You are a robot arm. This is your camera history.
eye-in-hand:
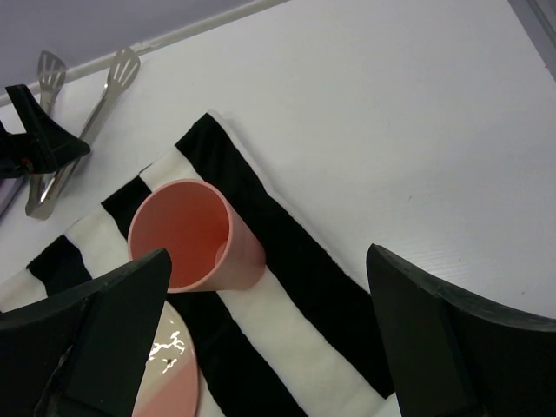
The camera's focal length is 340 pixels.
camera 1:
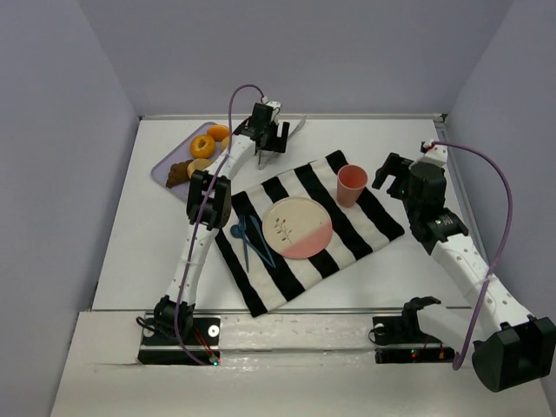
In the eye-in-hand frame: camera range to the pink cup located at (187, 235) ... 0.31 meters
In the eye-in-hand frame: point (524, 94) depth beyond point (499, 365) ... 0.30 meters
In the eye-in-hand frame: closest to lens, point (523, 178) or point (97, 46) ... Point (523, 178)
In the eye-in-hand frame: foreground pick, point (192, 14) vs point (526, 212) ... Point (526, 212)
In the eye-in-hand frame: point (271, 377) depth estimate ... 0.32 meters
